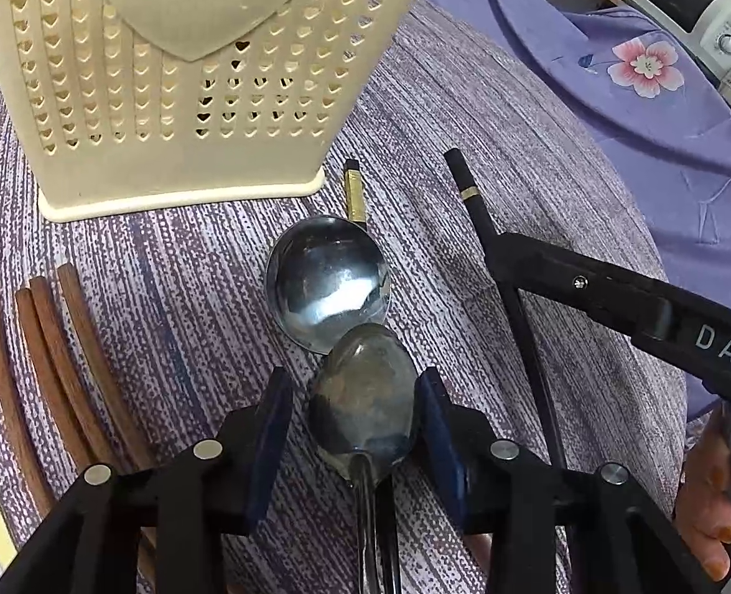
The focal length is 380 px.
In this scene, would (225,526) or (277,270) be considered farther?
(277,270)

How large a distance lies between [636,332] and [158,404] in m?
0.14

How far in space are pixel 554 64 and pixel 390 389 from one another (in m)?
0.71

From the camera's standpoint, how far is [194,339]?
121 millimetres

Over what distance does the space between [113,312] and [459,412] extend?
116 millimetres

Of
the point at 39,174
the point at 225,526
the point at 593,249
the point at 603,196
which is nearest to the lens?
the point at 225,526

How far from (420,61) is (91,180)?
0.927ft

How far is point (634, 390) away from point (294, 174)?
0.24m

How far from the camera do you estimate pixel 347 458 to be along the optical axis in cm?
10.7

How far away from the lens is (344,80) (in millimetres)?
116

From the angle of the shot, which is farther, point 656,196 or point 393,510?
point 656,196

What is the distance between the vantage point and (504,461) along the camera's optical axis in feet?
0.24

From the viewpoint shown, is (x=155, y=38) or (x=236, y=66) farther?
(x=236, y=66)

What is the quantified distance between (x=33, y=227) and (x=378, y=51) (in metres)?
0.15

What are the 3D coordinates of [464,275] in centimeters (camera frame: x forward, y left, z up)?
(18.2, -4.8, 1.0)

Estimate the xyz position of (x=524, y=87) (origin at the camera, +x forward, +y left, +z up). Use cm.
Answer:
(36.2, -18.4, 23.6)

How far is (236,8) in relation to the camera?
7.6 centimetres

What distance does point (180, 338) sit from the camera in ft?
0.39

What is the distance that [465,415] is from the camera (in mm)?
93

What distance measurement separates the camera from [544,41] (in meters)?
0.55

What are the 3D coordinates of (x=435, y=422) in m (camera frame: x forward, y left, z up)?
(0.094, -0.018, -0.032)

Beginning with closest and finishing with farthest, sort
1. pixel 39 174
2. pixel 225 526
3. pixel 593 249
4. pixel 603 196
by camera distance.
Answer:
pixel 225 526 < pixel 39 174 < pixel 593 249 < pixel 603 196

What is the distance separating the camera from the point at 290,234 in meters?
0.12
